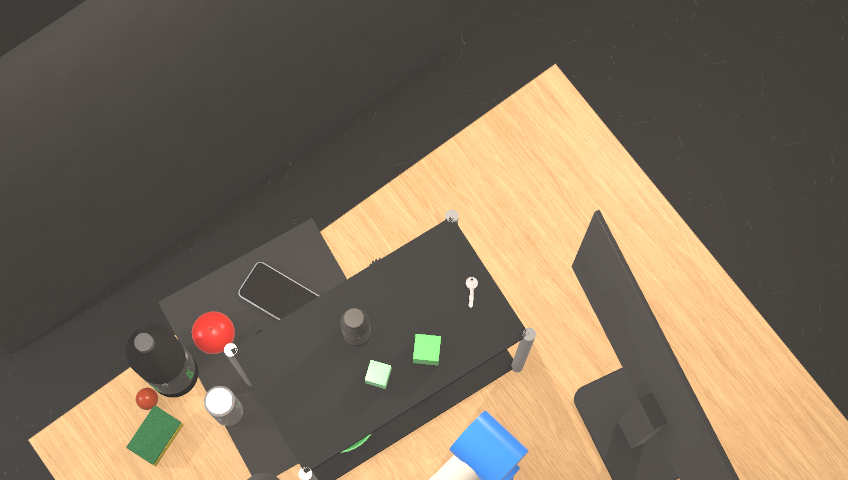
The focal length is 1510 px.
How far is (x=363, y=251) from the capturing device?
2.785 m

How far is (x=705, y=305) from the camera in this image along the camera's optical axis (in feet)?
9.061

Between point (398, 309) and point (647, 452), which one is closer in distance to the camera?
point (398, 309)

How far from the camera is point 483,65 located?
11.660 ft

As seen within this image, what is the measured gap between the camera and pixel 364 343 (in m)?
2.416

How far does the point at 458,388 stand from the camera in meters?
2.709

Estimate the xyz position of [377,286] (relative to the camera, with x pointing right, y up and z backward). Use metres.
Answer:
(-0.075, -0.075, -2.448)

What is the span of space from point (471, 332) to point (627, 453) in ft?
1.466

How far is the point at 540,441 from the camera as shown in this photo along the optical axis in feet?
8.856

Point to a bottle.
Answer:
(355, 327)

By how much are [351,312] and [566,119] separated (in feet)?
2.427

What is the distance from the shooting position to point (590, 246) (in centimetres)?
241.3

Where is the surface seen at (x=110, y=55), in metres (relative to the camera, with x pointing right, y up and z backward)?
(-0.508, 0.299, -2.446)

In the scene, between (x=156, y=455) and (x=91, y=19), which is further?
(x=156, y=455)

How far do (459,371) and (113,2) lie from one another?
0.789m

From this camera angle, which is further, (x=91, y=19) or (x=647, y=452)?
(x=647, y=452)

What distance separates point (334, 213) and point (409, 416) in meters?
0.873

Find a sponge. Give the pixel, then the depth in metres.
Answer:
(155,435), 2.667 metres

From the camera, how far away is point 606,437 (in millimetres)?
2691
